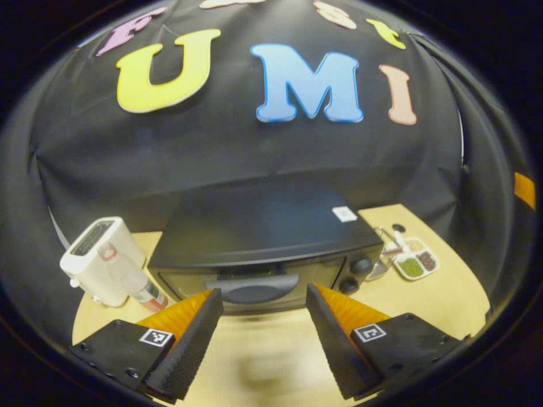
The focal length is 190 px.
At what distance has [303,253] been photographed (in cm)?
21.2

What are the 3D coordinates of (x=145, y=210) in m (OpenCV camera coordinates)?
(-0.460, 0.024, 0.564)

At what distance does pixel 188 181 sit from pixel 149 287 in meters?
0.395

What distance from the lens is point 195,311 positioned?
96 millimetres

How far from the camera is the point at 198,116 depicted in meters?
0.456

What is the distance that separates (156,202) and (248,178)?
13.44 inches

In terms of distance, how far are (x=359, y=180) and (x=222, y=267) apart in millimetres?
623

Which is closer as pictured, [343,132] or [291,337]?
[291,337]

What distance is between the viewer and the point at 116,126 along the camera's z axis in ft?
1.284

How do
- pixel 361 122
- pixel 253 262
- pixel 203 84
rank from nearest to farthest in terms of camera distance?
pixel 253 262
pixel 203 84
pixel 361 122

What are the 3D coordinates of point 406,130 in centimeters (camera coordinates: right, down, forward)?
(53.3, -32.5, 52.8)

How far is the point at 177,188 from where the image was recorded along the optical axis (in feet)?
1.815

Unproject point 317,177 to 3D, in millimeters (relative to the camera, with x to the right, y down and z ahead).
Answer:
(160, -103, 619)

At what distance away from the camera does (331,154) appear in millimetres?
577

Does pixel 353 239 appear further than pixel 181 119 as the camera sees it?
No

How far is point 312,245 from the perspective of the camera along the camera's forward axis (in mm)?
224

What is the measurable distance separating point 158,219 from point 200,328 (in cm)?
64.3

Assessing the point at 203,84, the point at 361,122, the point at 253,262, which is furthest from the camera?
the point at 361,122

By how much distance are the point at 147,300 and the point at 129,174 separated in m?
0.475

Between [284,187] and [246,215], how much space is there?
14.0cm

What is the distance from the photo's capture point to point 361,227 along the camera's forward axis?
25.1cm

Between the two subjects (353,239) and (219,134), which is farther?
(219,134)

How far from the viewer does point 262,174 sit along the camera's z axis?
586 millimetres
